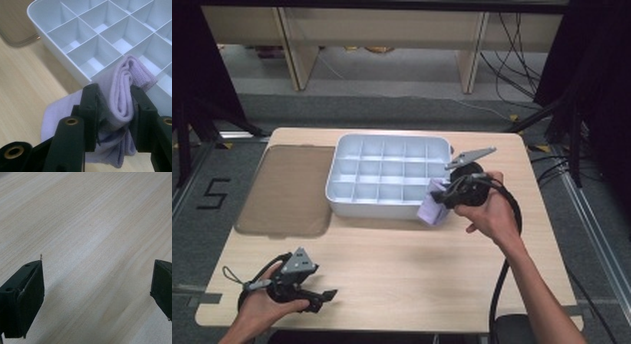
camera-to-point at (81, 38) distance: 33.7 cm.
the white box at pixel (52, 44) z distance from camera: 25.0 cm.
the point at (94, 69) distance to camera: 30.5 cm.
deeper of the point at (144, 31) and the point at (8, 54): The point at (8, 54).
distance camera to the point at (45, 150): 6.3 cm.
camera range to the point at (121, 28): 31.1 cm.
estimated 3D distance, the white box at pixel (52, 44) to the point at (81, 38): 10.4 cm.
